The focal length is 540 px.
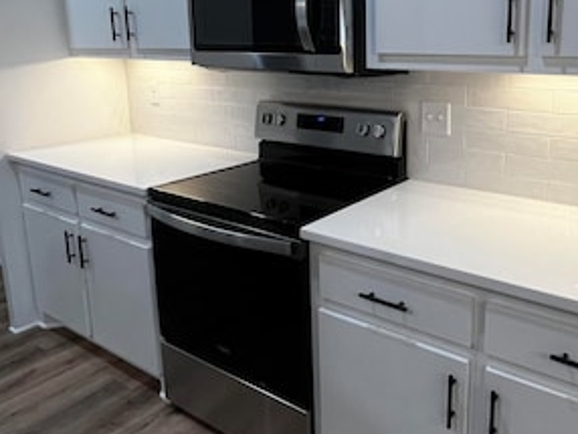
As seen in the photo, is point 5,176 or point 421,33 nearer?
point 421,33

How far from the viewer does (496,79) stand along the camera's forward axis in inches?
63.6

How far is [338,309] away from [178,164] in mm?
1183

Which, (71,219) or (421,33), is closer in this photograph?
(421,33)

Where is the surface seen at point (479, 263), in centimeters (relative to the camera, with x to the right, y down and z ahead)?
(47, 11, 126)

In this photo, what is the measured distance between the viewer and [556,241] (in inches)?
53.2

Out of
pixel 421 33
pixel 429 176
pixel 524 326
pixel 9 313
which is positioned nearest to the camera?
pixel 524 326

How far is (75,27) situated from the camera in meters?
2.77

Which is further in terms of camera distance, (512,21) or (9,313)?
(9,313)

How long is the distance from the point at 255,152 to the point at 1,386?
1453 mm

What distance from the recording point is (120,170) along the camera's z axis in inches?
94.2

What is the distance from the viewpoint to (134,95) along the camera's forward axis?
10.3 ft

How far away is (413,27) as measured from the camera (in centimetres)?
148

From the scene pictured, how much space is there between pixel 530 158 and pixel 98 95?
235cm

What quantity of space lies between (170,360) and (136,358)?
10.6 inches

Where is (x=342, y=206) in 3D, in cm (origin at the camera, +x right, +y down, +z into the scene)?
(18, -4, 172)

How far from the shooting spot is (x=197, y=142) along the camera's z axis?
282cm

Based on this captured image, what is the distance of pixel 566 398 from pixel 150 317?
5.29 ft

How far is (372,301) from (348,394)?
12.9 inches

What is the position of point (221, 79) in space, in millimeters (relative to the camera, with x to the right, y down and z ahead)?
(-297, -661, 2565)

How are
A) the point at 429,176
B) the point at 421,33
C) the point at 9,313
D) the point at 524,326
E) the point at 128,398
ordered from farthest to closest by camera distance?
the point at 9,313 > the point at 128,398 > the point at 429,176 > the point at 421,33 > the point at 524,326

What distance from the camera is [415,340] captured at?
4.66 feet

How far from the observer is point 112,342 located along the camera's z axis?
8.51 ft
